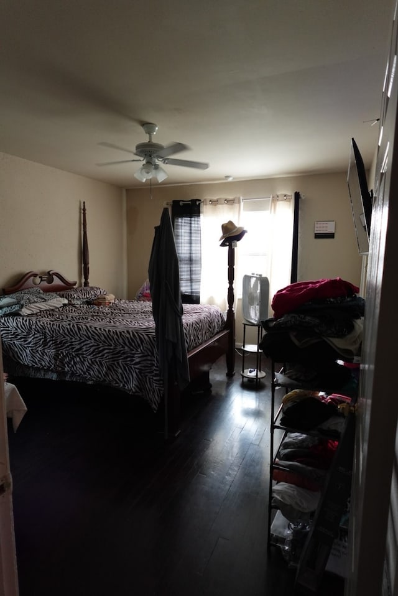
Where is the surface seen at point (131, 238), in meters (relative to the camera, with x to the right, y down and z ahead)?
(-1.22, -1.07, 5.93)

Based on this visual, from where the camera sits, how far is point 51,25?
164 cm

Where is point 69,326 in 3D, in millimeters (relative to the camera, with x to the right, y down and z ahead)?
(-1225, 269, 3119)

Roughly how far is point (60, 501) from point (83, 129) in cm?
296

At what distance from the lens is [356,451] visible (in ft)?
2.62

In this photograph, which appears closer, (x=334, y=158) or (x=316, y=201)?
(x=334, y=158)

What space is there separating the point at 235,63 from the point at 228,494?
259 cm

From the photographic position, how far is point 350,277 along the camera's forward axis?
179 inches

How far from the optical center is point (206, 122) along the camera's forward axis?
111 inches

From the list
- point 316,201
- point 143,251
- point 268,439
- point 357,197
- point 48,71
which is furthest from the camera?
point 143,251

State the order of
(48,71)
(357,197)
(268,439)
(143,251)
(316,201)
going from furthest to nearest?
(143,251) > (316,201) > (268,439) > (48,71) > (357,197)

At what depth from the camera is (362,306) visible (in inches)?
56.8

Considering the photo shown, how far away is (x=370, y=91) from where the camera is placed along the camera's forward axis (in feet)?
7.33

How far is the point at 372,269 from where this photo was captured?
0.63 meters

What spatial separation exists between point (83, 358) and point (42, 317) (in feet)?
2.71

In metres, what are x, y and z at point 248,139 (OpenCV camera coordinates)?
(0.49, -1.57, 3.24)

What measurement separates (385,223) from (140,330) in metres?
2.69

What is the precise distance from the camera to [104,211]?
5.45 m

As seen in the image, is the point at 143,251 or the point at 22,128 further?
the point at 143,251

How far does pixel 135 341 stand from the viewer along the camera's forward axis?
2.79 m

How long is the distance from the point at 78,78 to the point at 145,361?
6.79 feet

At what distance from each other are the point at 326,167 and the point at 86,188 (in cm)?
348

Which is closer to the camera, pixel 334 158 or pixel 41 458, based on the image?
pixel 41 458
